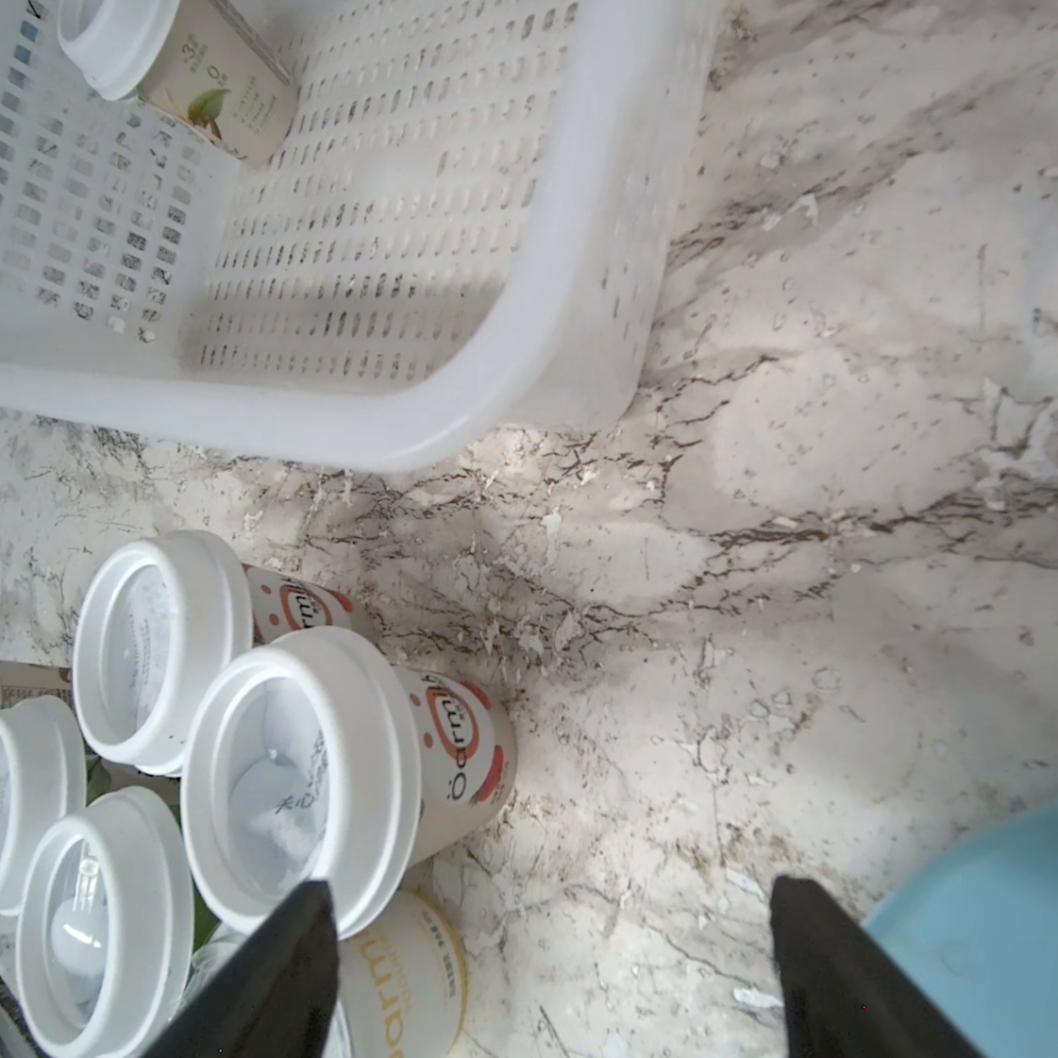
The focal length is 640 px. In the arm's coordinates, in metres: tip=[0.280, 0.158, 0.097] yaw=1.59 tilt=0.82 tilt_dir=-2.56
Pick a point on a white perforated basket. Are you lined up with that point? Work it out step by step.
White perforated basket: at (385, 293)
Going straight down, the gripper lands at: (712, 826)
Error right in the image ≈ -0.126 m
Error up in the image ≈ 0.187 m
Image right, in the arm's axes = (cos(yaw), sin(yaw)) = (cos(1.59), sin(1.59)) = (-0.019, 1.000)
Image up, in the arm's axes = (-sin(yaw), cos(yaw)) = (-1.000, -0.019)
Move = error right × image right + error up × image up = -0.126 × (-0.019, 1.000) + 0.187 × (-1.000, -0.019) = (-0.185, -0.130) m
Goal = tip + move = (0.280, 0.158) + (-0.185, -0.130) = (0.095, 0.028) m
Distance to move = √((-0.185)² + (-0.130)²) = 0.226 m
Lined up (within 0.02 m)? 0.226 ≥ 0.02, so no
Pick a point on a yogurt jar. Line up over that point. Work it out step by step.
Yogurt jar: at (347, 764)
Going straight down, the gripper lands at: (712, 826)
Error right in the image ≈ -0.059 m
Error up in the image ≈ 0.017 m
Image right, in the arm's axes = (cos(yaw), sin(yaw)) = (cos(1.59), sin(1.59)) = (-0.019, 1.000)
Image up, in the arm's axes = (-sin(yaw), cos(yaw)) = (-1.000, -0.019)
Move = error right × image right + error up × image up = -0.059 × (-0.019, 1.000) + 0.017 × (-1.000, -0.019) = (-0.016, -0.059) m
Goal = tip + move = (0.280, 0.158) + (-0.016, -0.059) = (0.264, 0.099) m
Distance to move = √((-0.016)² + (-0.059)²) = 0.061 m
Lined up before the move (within 0.02 m)? 0.061 ≥ 0.02, so no
